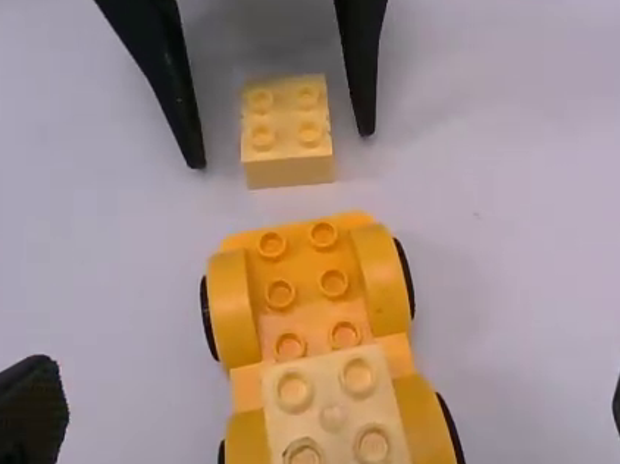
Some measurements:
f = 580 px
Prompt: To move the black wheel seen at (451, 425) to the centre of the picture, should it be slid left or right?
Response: left

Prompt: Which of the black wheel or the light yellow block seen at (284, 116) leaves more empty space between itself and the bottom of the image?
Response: the light yellow block

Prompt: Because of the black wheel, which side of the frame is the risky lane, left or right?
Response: right

